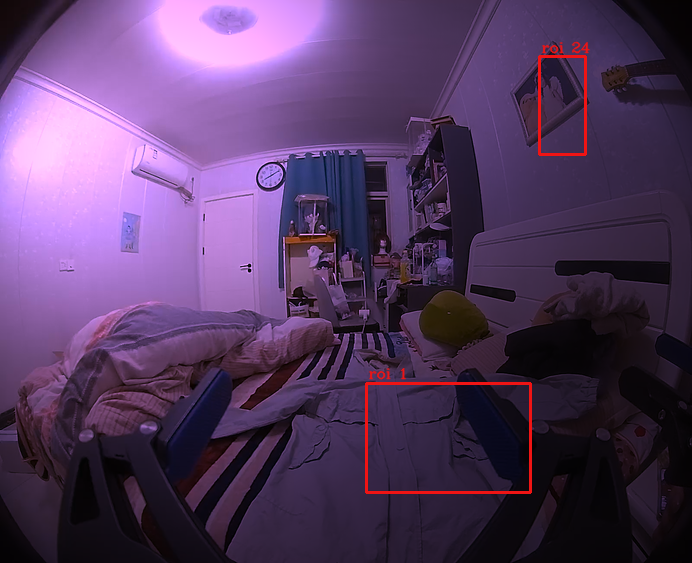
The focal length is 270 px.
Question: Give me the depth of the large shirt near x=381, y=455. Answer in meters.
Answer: About 0.5 metres.

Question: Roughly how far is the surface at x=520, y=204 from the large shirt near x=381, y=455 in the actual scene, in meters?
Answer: That's roughly 1.4 metres.

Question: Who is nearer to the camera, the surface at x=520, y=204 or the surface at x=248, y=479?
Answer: That's the surface at x=248, y=479.

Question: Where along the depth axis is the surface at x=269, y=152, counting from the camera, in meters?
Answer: Estimated at 3.2 metres.

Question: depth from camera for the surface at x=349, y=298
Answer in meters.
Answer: Roughly 3.2 metres.

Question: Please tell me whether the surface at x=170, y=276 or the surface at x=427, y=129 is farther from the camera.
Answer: The surface at x=170, y=276, it's more distant.

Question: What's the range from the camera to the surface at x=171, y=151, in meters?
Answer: It's roughly 2.5 metres from the lens.

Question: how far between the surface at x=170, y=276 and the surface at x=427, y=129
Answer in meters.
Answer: I'd say 3.4 metres.

